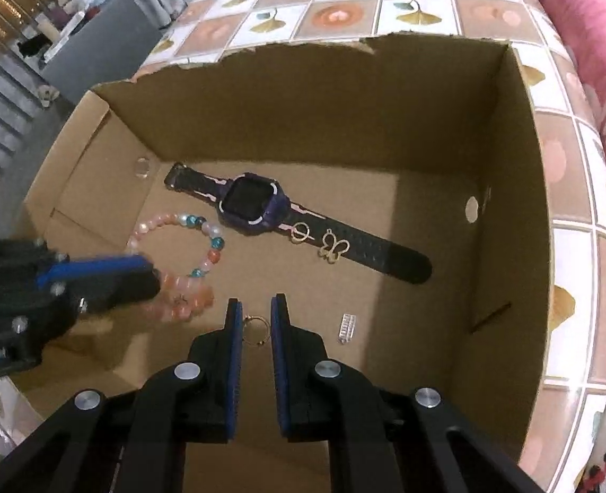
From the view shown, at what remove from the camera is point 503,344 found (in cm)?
9.9

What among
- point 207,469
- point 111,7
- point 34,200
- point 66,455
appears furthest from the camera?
point 111,7

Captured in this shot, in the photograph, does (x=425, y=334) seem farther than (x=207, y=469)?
Yes

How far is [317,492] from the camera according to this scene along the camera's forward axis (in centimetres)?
13.8

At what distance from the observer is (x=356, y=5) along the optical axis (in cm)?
32.0

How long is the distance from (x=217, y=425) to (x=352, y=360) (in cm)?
13.5

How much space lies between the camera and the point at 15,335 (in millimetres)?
76

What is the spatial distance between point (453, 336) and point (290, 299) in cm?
10.6

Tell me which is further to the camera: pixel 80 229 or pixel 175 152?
pixel 175 152

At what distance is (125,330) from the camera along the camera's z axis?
235 mm

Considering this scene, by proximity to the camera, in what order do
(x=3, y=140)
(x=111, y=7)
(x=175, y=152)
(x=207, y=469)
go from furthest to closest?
1. (x=3, y=140)
2. (x=111, y=7)
3. (x=175, y=152)
4. (x=207, y=469)

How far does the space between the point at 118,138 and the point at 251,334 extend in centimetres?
20.1

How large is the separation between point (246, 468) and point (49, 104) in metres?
2.476

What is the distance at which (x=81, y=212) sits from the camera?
221mm

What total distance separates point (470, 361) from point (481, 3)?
376mm

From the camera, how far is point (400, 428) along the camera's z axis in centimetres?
6.9

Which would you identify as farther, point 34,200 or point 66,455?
point 34,200

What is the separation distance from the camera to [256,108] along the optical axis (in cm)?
19.8

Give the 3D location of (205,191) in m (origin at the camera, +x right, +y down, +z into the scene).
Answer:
(-0.080, -0.045, 0.259)

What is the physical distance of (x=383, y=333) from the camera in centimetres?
18.8

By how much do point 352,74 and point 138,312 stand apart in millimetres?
232

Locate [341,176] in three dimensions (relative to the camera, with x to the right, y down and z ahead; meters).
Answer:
(0.029, -0.050, 0.233)

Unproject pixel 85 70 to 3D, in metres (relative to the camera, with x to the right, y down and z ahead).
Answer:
(-0.932, -0.780, 1.044)
